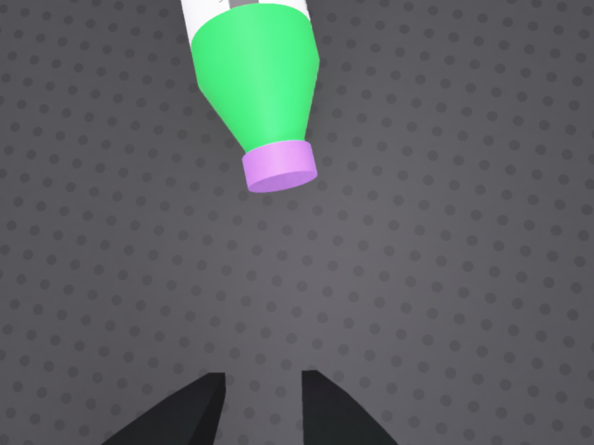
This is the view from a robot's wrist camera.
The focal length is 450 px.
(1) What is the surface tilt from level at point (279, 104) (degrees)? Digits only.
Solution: 30
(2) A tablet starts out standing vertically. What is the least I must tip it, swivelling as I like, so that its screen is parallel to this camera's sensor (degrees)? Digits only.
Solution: 82
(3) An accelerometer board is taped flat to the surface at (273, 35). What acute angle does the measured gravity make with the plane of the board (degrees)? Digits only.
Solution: 68
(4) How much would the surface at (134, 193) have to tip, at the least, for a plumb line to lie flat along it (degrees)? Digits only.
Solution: 90
